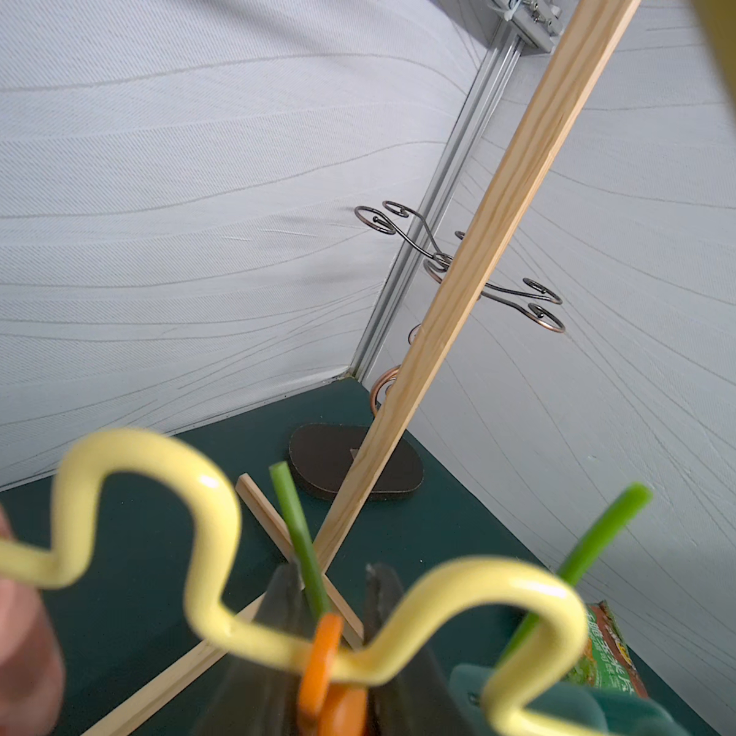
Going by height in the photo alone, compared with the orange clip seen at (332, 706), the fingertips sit higher.
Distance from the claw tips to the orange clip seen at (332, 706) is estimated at 0.032 m.
